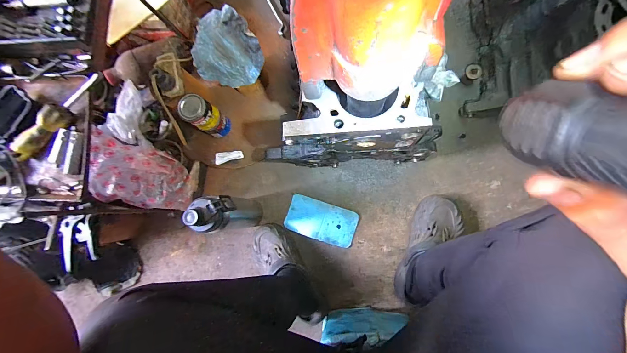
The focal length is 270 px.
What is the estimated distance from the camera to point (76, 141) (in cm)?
42.8

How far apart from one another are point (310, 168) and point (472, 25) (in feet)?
1.873

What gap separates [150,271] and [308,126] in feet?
2.301

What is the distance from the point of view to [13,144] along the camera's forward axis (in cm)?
42.5

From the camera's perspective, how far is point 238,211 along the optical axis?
0.755m

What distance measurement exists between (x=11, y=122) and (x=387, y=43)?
0.607 meters

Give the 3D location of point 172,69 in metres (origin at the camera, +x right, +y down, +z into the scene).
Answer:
(-0.326, -0.247, 0.622)

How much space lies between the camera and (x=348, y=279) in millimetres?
697

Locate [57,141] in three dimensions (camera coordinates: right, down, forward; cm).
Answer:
(-40.7, -5.6, 42.9)

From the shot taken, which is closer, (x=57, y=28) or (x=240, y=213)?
(x=57, y=28)

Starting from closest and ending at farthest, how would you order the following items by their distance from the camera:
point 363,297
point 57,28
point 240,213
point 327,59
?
point 327,59
point 57,28
point 363,297
point 240,213

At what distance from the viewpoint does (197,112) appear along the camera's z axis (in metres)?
0.646

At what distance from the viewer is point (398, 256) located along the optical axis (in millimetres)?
685

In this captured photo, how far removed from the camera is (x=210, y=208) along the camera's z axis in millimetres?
511

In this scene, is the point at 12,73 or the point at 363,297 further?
the point at 363,297

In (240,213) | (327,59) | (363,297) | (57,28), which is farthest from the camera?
(240,213)

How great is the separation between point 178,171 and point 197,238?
0.207 metres

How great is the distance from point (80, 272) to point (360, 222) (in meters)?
0.806

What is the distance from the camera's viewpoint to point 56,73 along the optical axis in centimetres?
43.9

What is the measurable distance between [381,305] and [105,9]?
32.95 inches

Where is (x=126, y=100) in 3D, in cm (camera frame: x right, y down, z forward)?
(-46.8, -19.1, 67.5)

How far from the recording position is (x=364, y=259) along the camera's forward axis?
70.2 cm

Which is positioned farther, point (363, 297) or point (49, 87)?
point (363, 297)
